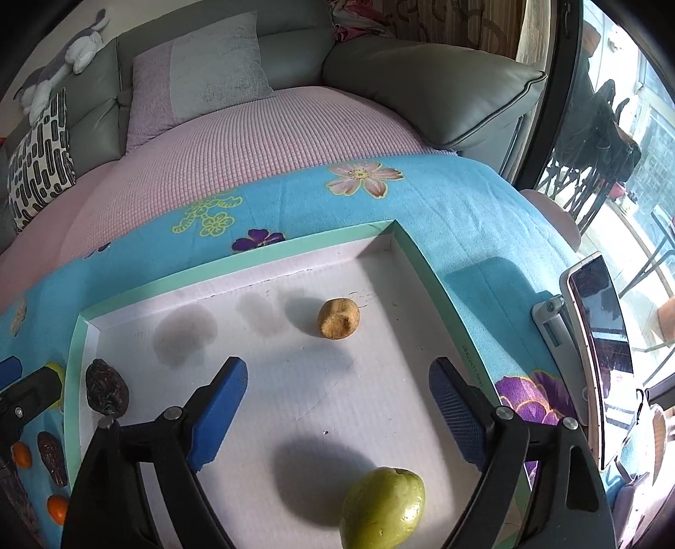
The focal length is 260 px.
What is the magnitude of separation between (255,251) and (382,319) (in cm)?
9.8

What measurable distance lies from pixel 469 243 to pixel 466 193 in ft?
0.27

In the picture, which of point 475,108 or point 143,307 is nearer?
point 143,307

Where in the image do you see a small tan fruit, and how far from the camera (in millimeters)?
(338, 318), 152 millimeters

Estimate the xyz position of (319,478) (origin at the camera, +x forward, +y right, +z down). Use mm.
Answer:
(116, -9, 104)

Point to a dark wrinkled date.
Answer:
[106, 393]

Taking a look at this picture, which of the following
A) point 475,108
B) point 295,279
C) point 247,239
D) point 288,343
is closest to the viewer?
point 288,343

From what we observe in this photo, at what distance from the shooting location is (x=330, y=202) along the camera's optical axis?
0.783 feet

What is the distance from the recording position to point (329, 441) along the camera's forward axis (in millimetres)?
128

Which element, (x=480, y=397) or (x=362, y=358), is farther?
(x=362, y=358)

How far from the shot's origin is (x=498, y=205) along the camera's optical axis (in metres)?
0.23

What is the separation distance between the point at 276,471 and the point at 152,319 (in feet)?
0.50

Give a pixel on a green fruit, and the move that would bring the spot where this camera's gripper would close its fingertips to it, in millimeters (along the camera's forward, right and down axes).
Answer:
(382, 509), offset (-52, 18, 54)

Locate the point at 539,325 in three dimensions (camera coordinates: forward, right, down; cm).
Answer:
(15.9, 16.3, 2.8)

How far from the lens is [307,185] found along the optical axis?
25.7 cm

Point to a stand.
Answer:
[563,342]

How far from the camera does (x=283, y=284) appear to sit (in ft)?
0.62

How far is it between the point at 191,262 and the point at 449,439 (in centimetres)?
24.1

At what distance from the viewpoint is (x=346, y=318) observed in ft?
0.50

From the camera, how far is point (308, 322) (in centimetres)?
17.1

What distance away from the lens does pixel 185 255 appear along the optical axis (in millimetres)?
212
